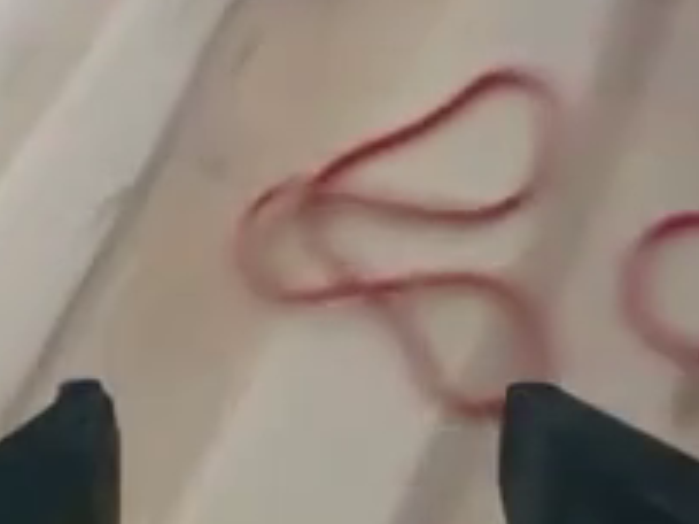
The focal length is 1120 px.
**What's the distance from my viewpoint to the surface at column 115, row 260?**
27.8 cm.

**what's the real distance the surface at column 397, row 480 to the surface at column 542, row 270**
6.2 cm.

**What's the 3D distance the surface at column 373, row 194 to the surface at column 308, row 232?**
1.9 cm.

